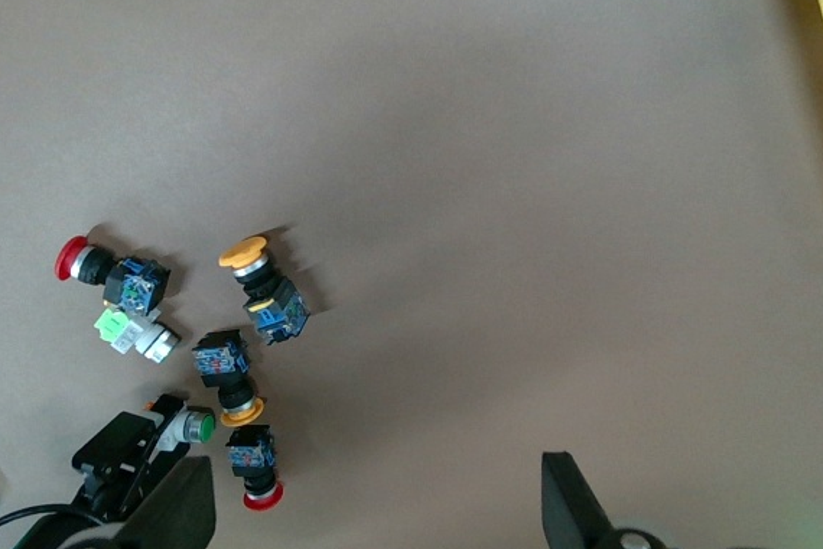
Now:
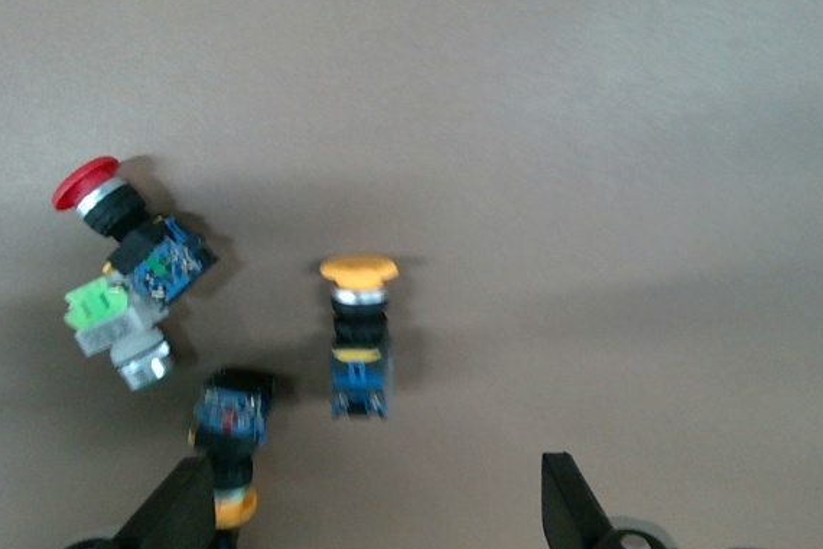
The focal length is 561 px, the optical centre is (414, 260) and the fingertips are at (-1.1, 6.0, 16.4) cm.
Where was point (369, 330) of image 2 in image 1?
[263, 287]
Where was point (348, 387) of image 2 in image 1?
[266, 326]
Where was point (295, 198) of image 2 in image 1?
[193, 218]
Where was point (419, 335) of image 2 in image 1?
[308, 274]
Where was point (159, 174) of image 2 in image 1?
[111, 233]
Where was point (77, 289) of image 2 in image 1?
[97, 320]
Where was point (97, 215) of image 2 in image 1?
[83, 275]
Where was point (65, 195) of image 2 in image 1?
[60, 270]
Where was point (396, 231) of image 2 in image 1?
[264, 215]
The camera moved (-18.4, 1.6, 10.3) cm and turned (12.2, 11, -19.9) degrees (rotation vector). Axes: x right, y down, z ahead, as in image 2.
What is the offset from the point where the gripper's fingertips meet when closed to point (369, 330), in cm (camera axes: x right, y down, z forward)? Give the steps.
Same point in image 1: (263, 287)
Lens distortion: small
Corrected for the turn = (263, 287) rotated by (-12.2, -11, 19.9) degrees = (114, 335)
Disparity in x = 114 - 369 = -255 px
Pixels from centre = 114 - 414 = -300 px
Depth = (focal length · move right - pixels from centre · move ahead) / disparity = (561 · (-18.4) - (-300) · 10.3) / (-255) = (-10322.4 - (-3090)) / (-255) = -7232.4 / (-255) = 28.4 cm
Right of the camera = (x - centre x) · depth / focal length = (369 - 414) · 28.4 / 561 = -2.3 cm
Down from the camera = (y - centre y) · depth / focal length = (330 - 260) · 28.4 / 561 = 3.5 cm
Offset = (right, down, depth) - fingertips = (-2.3, 3.5, 28.4) - (-1.1, 6.0, 16.4) = (-1.2, -2.5, 12.0) cm
Would closing now pinch that exact spot? no
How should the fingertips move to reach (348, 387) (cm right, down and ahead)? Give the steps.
Same point in image 1: (266, 326)
Lens distortion: small
Corrected for the turn = (266, 326) rotated by (-12.2, -11, 19.9) degrees = (98, 378)
Disparity in x = 98 - 348 = -250 px
Pixels from centre = 98 - 414 = -316 px
Depth = (focal length · move right - pixels from centre · move ahead) / disparity = (561 · (-18.4) - (-316) · 10.3) / (-250) = (-10322.4 - (-3254.8)) / (-250) = -7067.6 / (-250) = 28.3 cm
Right of the camera = (x - centre x) · depth / focal length = (348 - 414) · 28.3 / 561 = -3.3 cm
Down from the camera = (y - centre y) · depth / focal length = (387 - 260) · 28.3 / 561 = 6.4 cm
Offset = (right, down, depth) - fingertips = (-3.3, 6.4, 28.3) - (-1.1, 6.0, 16.4) = (-2.2, 0.4, 11.9) cm
Would closing now pinch that exact spot? no
